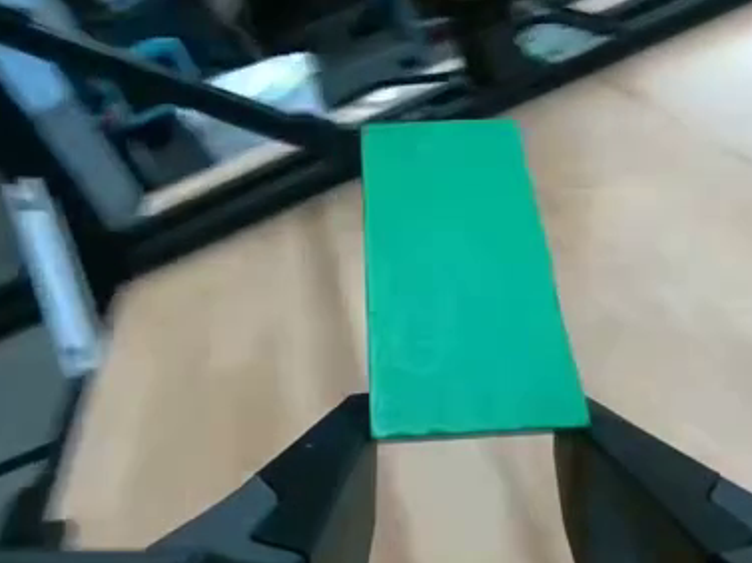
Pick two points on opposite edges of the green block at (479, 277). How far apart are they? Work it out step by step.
Actual size ≈ 2.9 cm
Edge pixels: (368, 282), (552, 274)
Size in pixels = sqrt((552 - 368)^2 + (282 - 274)^2) = 184 px
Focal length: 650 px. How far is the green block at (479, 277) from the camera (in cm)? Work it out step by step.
Depth = focal length * actual size / size in pixels = 650 * 2.9 / 184 = 10.2 cm
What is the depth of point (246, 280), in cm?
45.5
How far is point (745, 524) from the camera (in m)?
0.063
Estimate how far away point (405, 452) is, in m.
0.281
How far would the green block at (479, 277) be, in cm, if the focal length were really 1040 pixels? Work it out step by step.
Depth = focal length * actual size / size in pixels = 1040 * 2.9 / 184 = 16.4 cm
